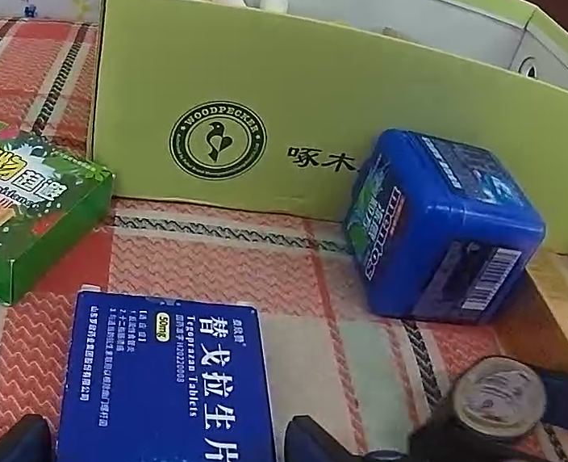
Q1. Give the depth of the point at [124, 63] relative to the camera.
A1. about 19.6 cm

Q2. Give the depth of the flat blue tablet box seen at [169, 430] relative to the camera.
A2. about 13.5 cm

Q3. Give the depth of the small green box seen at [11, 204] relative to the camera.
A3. about 19.0 cm

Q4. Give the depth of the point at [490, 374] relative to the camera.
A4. about 18.8 cm

